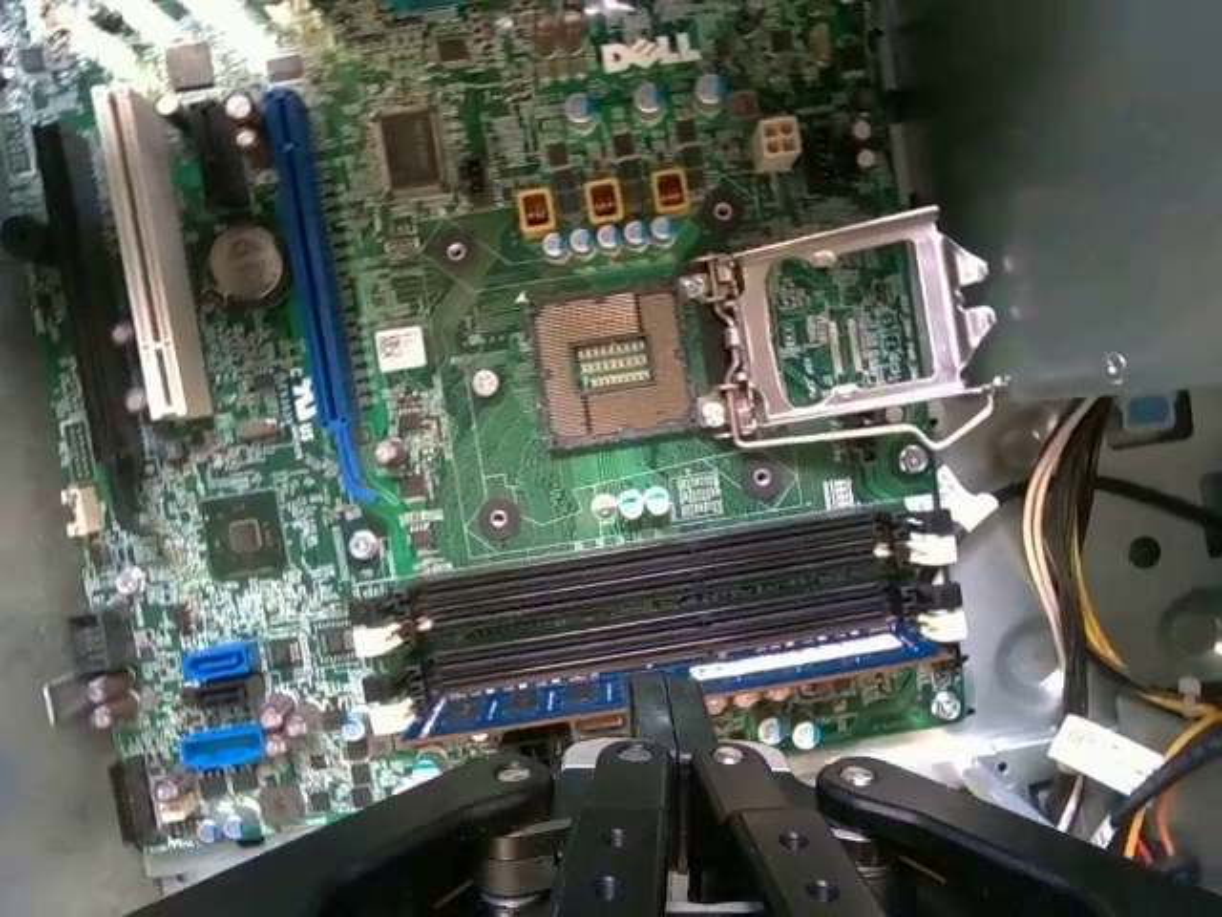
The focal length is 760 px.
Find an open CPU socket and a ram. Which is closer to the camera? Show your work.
Open CPU socket: pixel (611, 365), depth ≈ 21.1 cm
Ram: pixel (802, 671), depth ≈ 18.5 cm
Depths: 18.5 < 21.1
Closer to the camera: ram
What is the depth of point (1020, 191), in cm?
16.9
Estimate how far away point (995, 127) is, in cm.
17.5
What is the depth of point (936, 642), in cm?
20.7
